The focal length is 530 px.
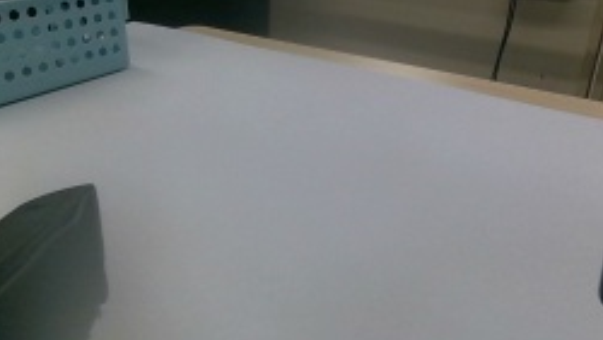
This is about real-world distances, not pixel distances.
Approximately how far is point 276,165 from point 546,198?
0.163 metres

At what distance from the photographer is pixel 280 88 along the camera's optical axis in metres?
0.466

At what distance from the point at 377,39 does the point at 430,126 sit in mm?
1331

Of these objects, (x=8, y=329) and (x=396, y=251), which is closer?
(x=8, y=329)

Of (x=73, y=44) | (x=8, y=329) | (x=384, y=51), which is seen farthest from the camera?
(x=384, y=51)

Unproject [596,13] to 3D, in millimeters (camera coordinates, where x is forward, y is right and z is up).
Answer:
(1304, 744, 395)

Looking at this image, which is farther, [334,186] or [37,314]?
[334,186]

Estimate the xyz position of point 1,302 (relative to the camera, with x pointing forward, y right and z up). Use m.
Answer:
(0.062, -0.035, -0.016)

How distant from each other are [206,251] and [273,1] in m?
1.676

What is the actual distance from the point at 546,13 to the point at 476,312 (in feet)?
4.472

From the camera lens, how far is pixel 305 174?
327 mm

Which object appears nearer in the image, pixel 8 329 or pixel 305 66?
pixel 8 329

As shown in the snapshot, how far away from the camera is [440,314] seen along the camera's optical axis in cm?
21.9

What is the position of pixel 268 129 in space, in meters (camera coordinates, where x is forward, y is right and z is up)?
(0.388, -0.024, 0.030)

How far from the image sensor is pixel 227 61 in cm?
54.1

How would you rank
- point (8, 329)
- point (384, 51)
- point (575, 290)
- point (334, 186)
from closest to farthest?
1. point (8, 329)
2. point (575, 290)
3. point (334, 186)
4. point (384, 51)

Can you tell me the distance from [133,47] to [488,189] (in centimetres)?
44.1

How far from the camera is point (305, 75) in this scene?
0.497m

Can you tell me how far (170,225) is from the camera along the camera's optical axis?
27.9cm

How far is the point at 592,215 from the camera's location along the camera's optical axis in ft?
0.926

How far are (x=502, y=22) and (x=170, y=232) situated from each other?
1385 millimetres

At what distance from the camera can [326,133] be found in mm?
379

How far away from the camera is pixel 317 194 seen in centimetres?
30.5
